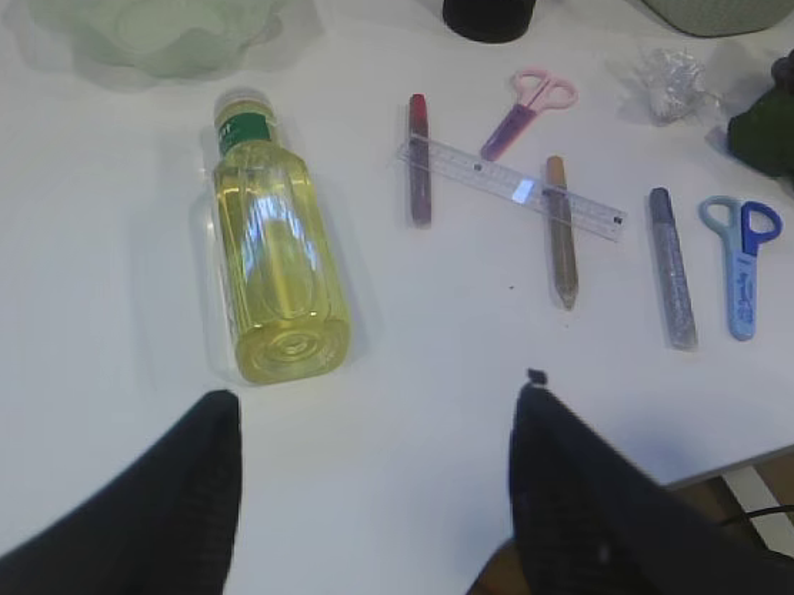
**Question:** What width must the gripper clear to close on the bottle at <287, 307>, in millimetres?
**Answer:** Approx. 56 mm.

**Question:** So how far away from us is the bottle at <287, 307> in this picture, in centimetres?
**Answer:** Approx. 36.0 cm.

